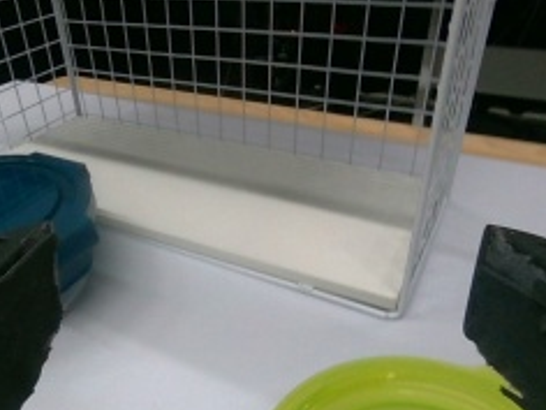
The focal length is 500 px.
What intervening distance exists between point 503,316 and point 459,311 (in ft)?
0.791

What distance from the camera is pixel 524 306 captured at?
0.281 ft

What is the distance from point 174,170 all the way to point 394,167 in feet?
0.638

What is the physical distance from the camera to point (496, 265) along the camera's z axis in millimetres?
92

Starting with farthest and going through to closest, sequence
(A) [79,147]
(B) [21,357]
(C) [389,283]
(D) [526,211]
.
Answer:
(A) [79,147] > (D) [526,211] > (C) [389,283] > (B) [21,357]

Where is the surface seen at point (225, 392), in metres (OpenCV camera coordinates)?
(-0.025, 0.098, 0.259)

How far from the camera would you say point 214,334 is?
11.56 inches

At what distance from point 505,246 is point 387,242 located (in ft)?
0.867

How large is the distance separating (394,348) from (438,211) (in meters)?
0.142

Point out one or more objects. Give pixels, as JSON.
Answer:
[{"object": "rack", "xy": [232, 100]}]

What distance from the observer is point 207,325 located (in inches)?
11.80

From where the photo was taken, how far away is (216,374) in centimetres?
26.9

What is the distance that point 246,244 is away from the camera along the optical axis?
1.141 feet

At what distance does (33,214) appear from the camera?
10.96 inches

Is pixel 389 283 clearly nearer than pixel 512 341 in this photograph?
No

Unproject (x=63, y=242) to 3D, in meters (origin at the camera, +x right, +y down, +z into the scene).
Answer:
(-0.113, 0.020, 0.259)

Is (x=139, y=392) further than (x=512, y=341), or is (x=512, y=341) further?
(x=139, y=392)

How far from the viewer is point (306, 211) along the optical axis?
0.383m
